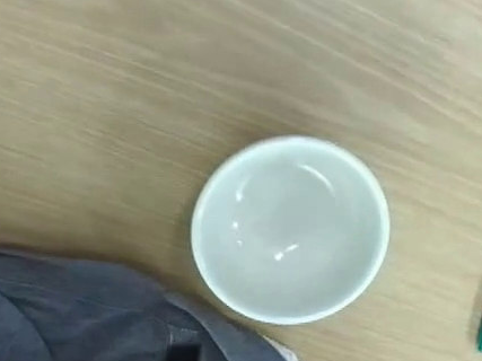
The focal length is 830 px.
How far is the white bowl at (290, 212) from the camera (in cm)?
53.9
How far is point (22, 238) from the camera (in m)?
0.59
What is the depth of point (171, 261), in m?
0.60
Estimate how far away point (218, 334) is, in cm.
59.3
